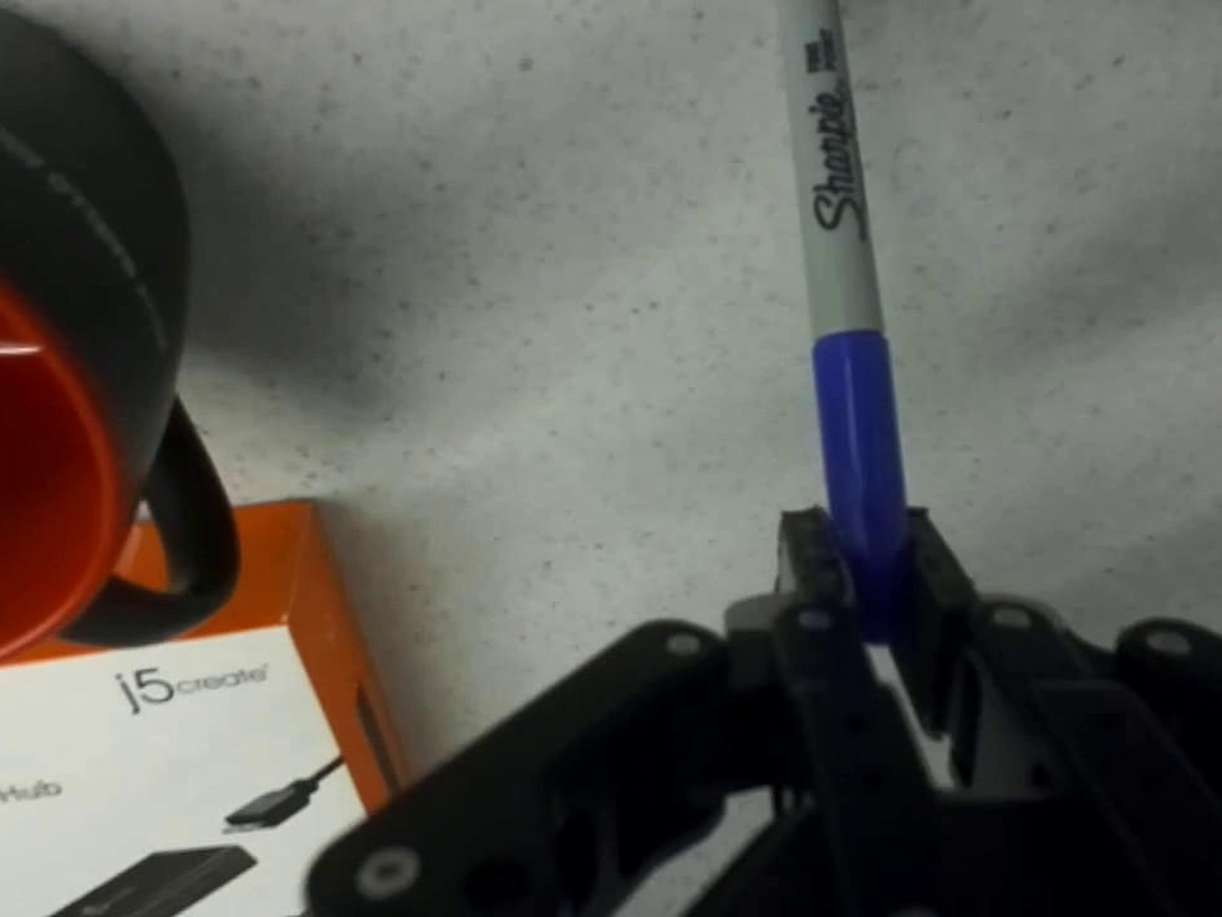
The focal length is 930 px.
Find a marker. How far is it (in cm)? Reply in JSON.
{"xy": [844, 291], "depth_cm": 15.8}
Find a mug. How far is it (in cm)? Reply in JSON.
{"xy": [29, 428], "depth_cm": 17.7}
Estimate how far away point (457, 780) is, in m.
0.10
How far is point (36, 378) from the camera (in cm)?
18.5
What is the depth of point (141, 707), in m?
0.21
